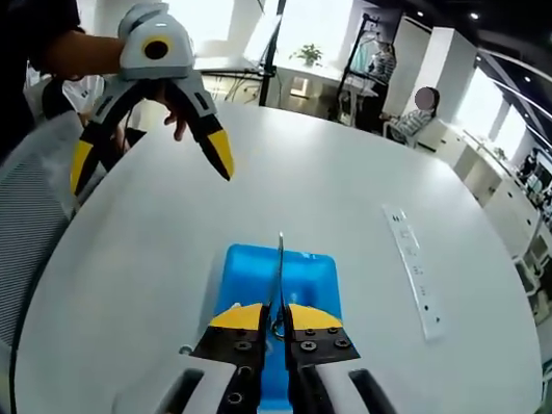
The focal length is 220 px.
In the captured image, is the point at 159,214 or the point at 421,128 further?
the point at 421,128

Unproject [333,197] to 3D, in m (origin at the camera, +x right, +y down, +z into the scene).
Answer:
(0.112, -0.019, 0.420)

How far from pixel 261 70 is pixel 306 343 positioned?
3.028 feet

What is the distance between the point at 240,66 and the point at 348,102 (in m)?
1.760

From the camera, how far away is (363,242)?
34.6cm

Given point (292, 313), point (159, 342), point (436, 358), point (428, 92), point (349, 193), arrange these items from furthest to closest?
point (428, 92), point (349, 193), point (436, 358), point (159, 342), point (292, 313)

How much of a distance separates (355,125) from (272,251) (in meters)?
2.318

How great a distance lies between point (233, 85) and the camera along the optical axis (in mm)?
3233

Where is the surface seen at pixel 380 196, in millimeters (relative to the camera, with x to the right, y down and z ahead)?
(239, -25, 460)

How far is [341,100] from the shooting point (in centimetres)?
210.9

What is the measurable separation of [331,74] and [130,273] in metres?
2.641

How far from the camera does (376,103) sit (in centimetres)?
202.1

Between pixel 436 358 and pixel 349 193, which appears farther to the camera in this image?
pixel 349 193

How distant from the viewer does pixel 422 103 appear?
1.479 meters

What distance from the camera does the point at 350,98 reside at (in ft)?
6.614

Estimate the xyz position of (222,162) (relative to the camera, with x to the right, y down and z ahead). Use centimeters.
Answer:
(-5.0, -4.1, 19.9)

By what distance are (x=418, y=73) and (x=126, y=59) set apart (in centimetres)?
455.2

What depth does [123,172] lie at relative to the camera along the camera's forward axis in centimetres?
35.3

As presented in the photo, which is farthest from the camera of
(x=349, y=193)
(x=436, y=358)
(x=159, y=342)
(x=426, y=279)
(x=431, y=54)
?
(x=431, y=54)

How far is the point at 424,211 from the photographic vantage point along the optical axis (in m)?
0.459

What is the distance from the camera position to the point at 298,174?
45.2 cm

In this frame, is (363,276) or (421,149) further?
(421,149)

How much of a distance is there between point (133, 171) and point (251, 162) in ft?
0.801
